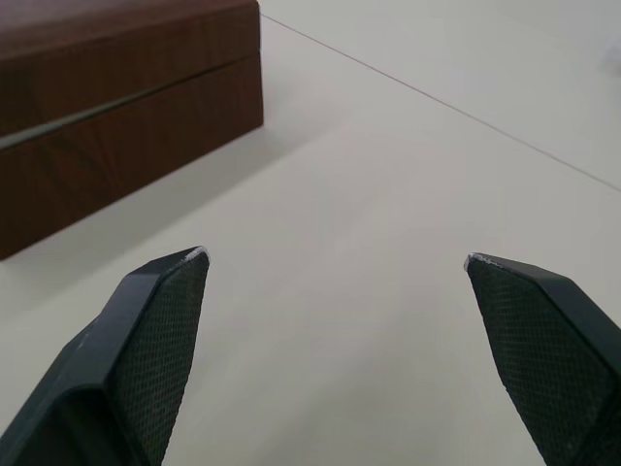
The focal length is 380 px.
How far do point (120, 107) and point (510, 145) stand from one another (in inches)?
9.49

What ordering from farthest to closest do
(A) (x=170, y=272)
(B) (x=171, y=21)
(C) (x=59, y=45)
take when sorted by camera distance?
(B) (x=171, y=21), (C) (x=59, y=45), (A) (x=170, y=272)

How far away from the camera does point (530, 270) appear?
8.0cm

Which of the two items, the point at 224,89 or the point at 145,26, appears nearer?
the point at 145,26

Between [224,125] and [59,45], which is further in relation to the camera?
[224,125]

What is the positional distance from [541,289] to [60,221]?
8.30 inches

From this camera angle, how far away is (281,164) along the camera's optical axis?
0.772ft

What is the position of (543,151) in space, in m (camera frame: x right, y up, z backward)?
(0.159, 0.054, -0.253)

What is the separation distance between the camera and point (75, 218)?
0.197 m

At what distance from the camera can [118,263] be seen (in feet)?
0.592

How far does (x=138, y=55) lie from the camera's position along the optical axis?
17.5 centimetres

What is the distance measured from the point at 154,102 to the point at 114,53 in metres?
0.032

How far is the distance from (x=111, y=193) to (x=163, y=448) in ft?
0.556

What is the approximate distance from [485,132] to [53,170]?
0.263m

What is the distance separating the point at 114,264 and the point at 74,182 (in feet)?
0.155

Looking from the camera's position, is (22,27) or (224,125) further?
(224,125)

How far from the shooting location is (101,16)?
0.547ft

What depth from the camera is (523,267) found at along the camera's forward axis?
0.272ft

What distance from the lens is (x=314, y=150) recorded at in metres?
0.245

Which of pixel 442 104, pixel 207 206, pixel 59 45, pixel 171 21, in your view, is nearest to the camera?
pixel 59 45

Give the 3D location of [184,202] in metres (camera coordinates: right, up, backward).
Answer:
(-0.069, 0.016, -0.211)

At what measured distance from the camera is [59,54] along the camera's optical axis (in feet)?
0.497

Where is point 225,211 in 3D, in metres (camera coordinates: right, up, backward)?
(-0.046, 0.011, -0.207)
